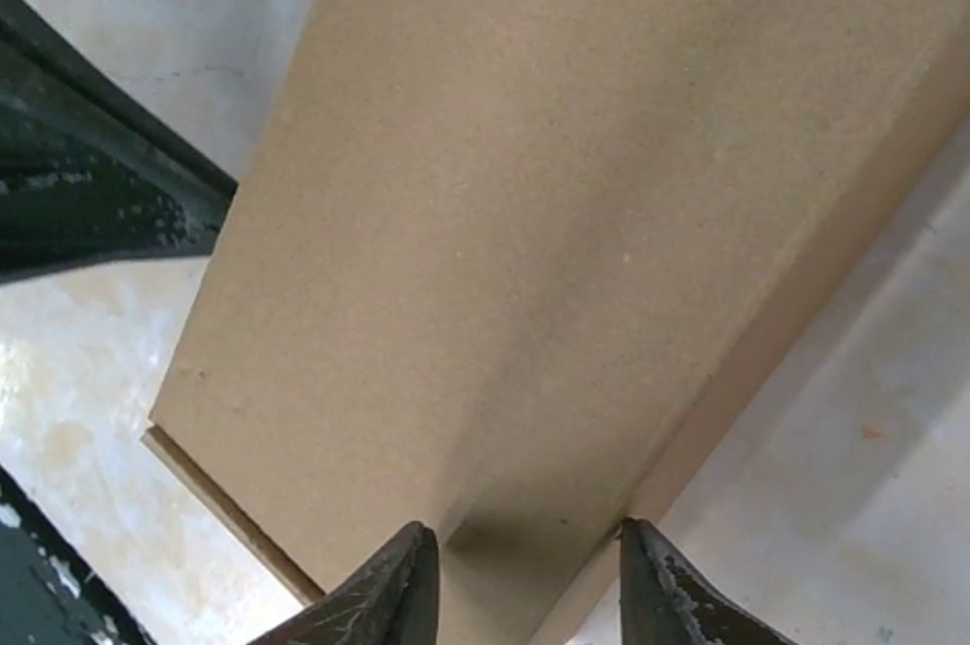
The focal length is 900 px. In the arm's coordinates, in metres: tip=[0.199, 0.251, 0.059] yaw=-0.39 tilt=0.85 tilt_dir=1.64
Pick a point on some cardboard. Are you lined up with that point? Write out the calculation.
Cardboard: at (615, 114)
Where the gripper would land if lowered straight down: (529, 538)
Offset right in the picture ≈ 0.017 m
Offset up in the picture ≈ 0.066 m
Picture right, in the arm's axes = (cos(yaw), sin(yaw)) = (cos(-0.39), sin(-0.39)) = (0.925, -0.380)
Picture up, in the arm's axes = (-sin(yaw), cos(yaw)) = (0.380, 0.925)
Move = offset right × picture right + offset up × picture up = 0.017 × (0.925, -0.380) + 0.066 × (0.380, 0.925) = (0.041, 0.055) m
Goal = tip + move = (0.199, 0.251) + (0.041, 0.055) = (0.240, 0.306) m
Length of the move = √(0.041² + 0.055²) = 0.069 m
Lined up (within 0.02 m)? 0.069 ≥ 0.02, so no
